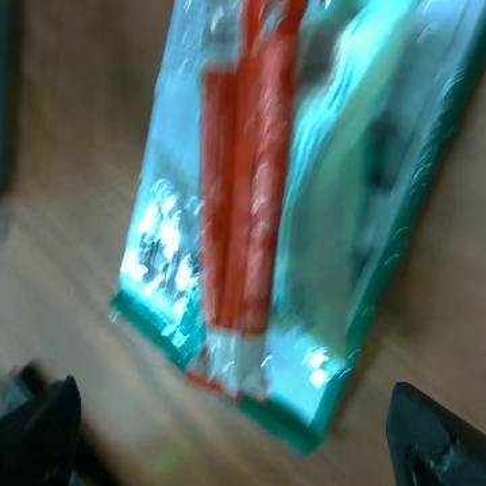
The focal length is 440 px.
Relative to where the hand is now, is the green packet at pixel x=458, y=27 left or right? right
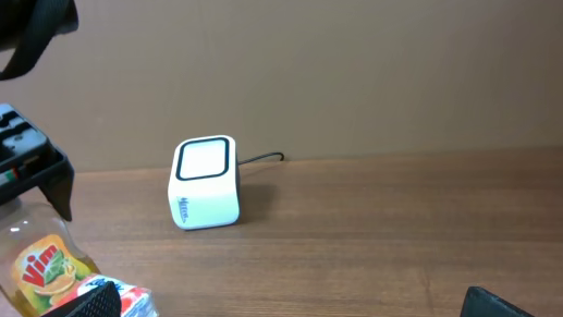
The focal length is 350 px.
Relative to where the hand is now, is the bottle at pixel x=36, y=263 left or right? left
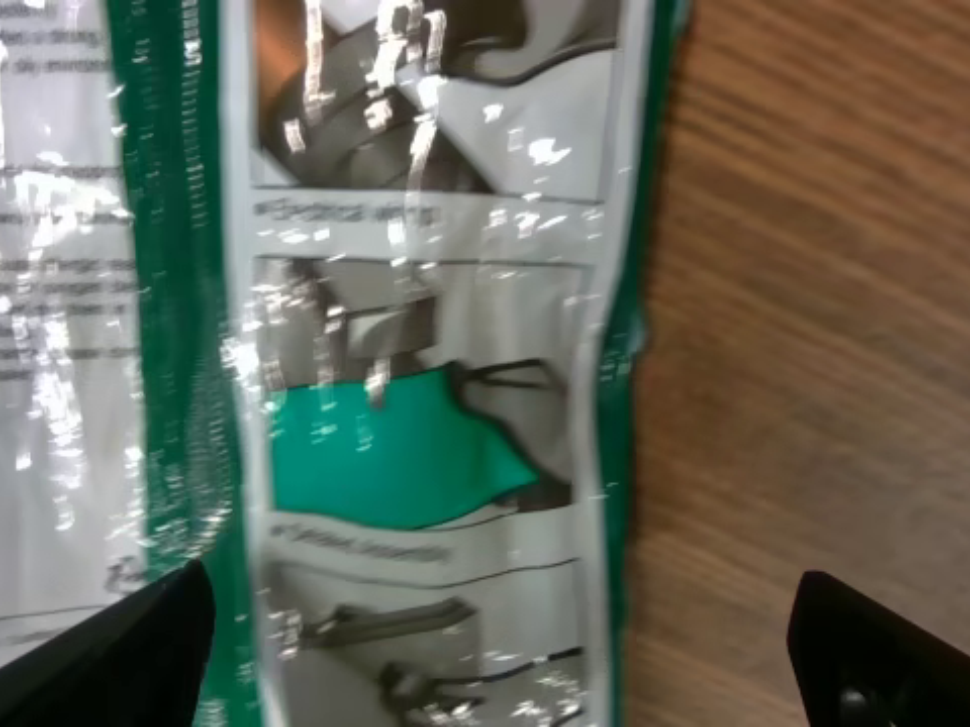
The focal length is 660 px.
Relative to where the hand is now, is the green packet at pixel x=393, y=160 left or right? left
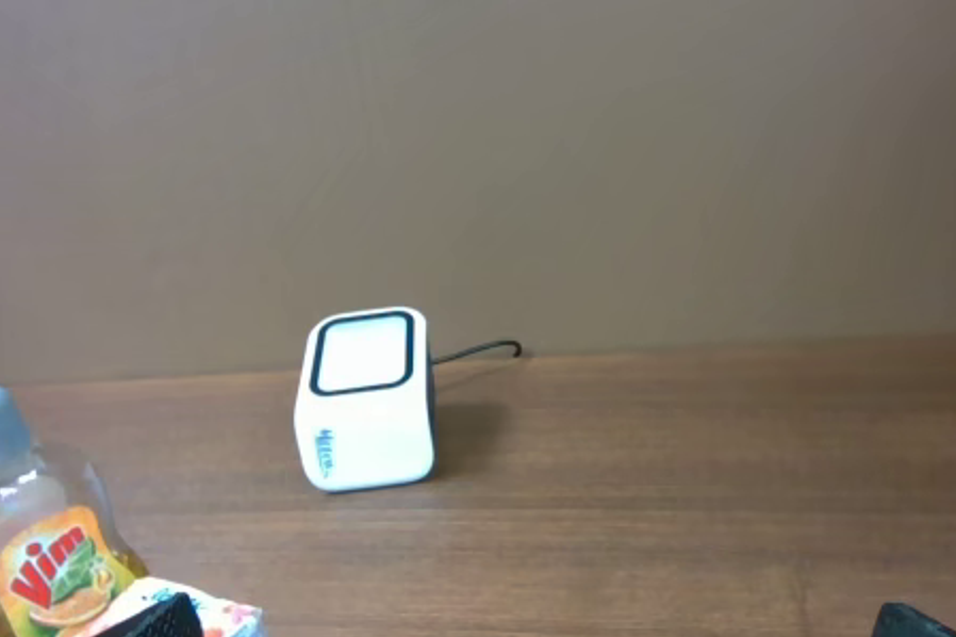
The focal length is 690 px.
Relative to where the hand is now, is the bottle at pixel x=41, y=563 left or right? left
